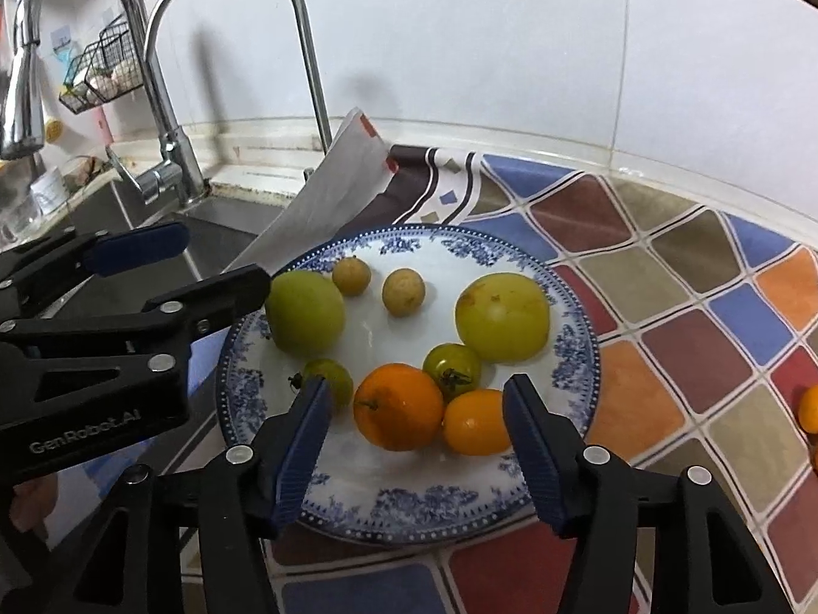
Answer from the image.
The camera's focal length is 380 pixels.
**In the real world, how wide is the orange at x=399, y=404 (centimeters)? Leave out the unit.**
3.9

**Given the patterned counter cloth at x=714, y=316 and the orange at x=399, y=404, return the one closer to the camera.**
orange

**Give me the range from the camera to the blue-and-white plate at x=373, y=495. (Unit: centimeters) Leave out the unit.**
14.6

